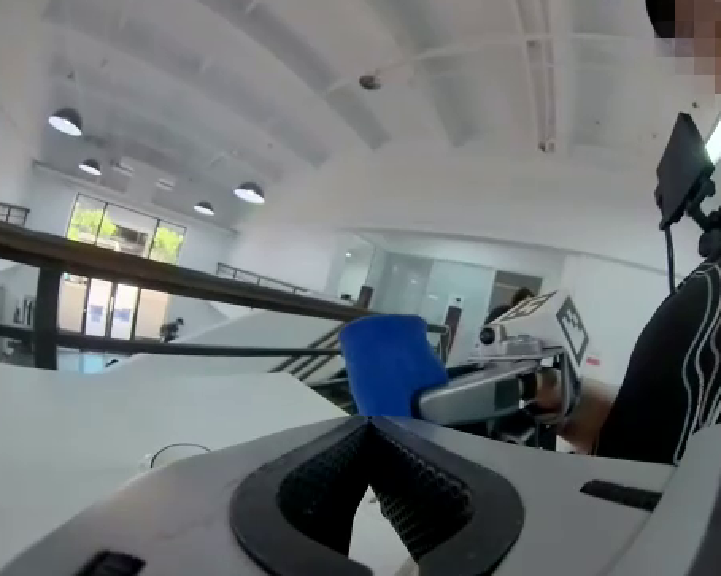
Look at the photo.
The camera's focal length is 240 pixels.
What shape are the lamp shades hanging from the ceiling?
Rounded domes
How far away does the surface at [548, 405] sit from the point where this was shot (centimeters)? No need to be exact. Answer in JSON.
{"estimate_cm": 16}
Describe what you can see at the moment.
A person in a dark top holds a gripper device with black-and-white markers near a blue item above a white table, in a bright, open room with railings and hanging lamps.
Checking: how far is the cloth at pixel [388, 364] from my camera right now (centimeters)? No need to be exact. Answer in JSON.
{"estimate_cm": 14}
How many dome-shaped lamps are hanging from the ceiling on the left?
There are four hanging lamps.
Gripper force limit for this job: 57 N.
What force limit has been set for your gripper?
The gripper force limit is 57 N.
